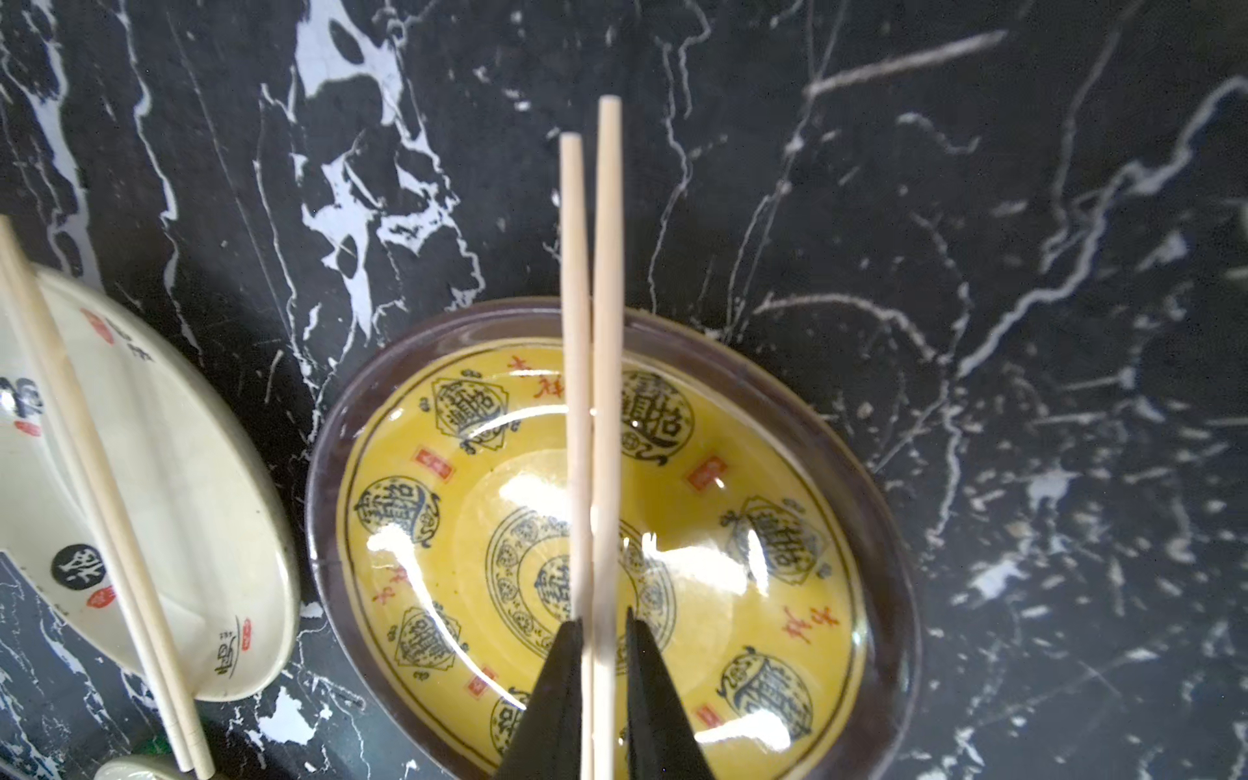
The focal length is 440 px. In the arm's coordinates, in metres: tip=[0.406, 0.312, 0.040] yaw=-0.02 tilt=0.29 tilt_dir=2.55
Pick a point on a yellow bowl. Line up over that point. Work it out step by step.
Yellow bowl: at (764, 580)
Where the gripper would land: (608, 644)
Offset right in the picture ≈ 0.033 m
Offset up in the picture ≈ 0.008 m
Picture right, in the arm's axes = (cos(yaw), sin(yaw)) = (cos(-0.02), sin(-0.02)) = (1.000, -0.020)
Picture up, in the arm's axes = (-sin(yaw), cos(yaw)) = (0.020, 1.000)
Move = offset right * picture right + offset up * picture up = 0.033 * (1.000, -0.020) + 0.008 * (0.020, 1.000) = (0.033, 0.007) m
Goal = tip + move = (0.406, 0.312) + (0.033, 0.007) = (0.439, 0.319) m
Distance to move = sqrt(0.033^2 + 0.007^2) = 0.034 m
Already lined up (within 0.02 m)? 0.034 >= 0.02, so no
